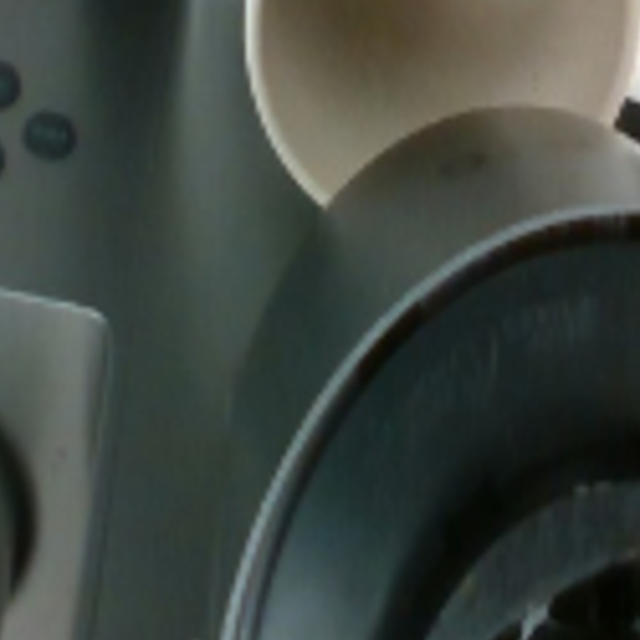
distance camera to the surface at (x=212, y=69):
381 millimetres
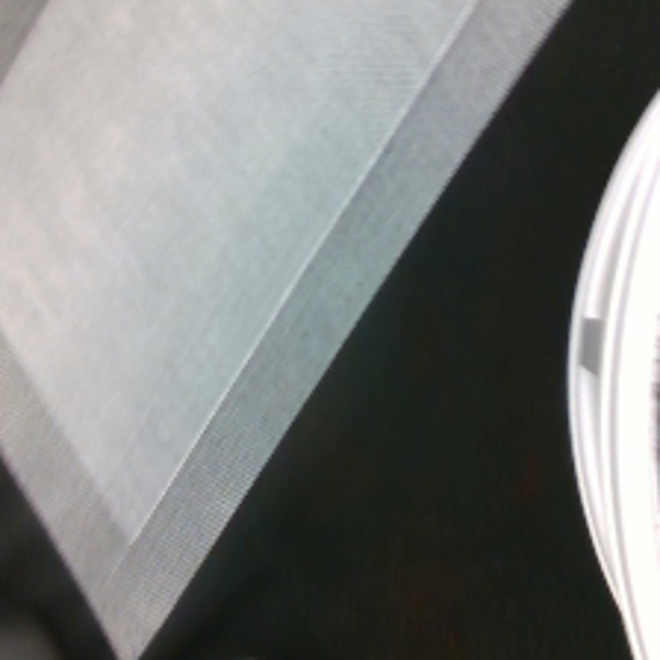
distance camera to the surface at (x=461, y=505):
458 millimetres
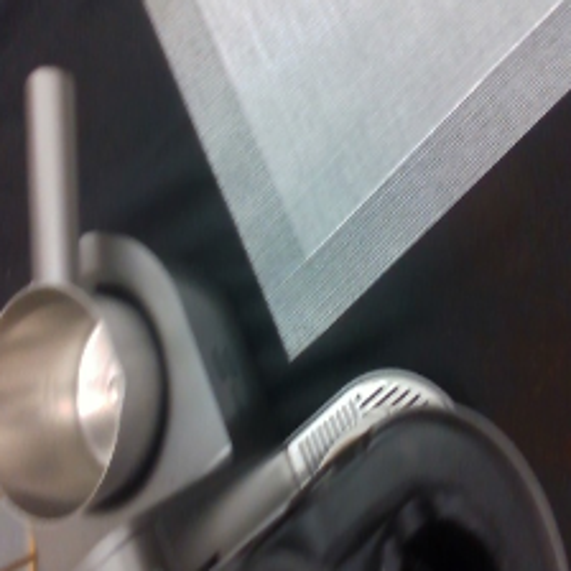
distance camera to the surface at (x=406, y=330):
498 millimetres
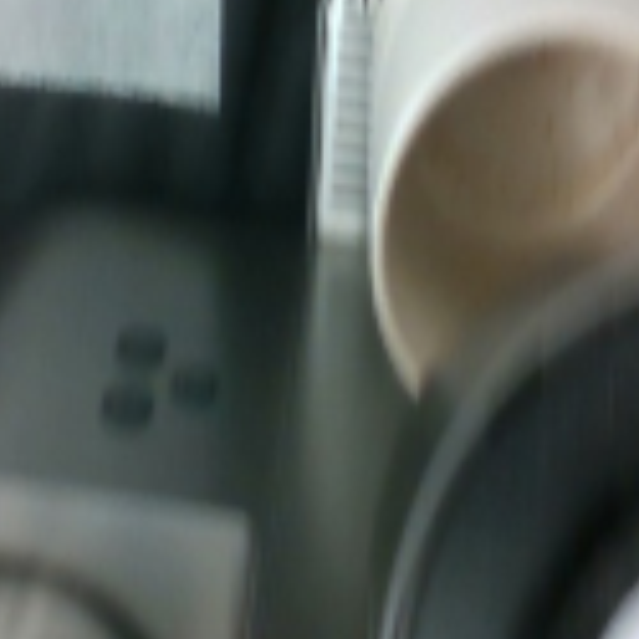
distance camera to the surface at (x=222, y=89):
449 millimetres
